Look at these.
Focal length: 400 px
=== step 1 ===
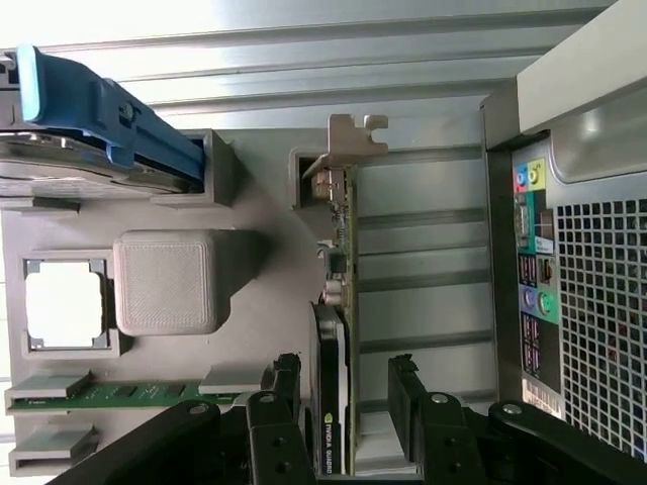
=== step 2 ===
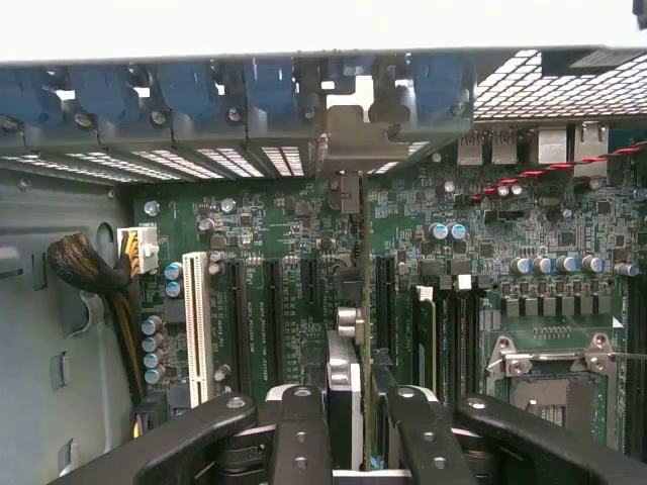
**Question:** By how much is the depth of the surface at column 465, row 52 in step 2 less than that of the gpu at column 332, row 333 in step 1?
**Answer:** 10.5 centimeters.

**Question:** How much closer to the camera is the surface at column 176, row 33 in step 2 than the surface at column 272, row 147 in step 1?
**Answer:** 17.9 centimeters.

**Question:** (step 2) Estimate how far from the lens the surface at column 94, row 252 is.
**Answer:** 15.6 centimeters.

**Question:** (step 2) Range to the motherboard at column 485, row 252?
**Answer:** 22.1 centimeters.

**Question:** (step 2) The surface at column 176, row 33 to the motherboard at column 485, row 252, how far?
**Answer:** 19.7 centimeters.

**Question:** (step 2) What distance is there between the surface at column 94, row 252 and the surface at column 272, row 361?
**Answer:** 10.9 centimeters.

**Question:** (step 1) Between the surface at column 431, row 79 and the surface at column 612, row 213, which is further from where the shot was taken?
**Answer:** The surface at column 431, row 79.

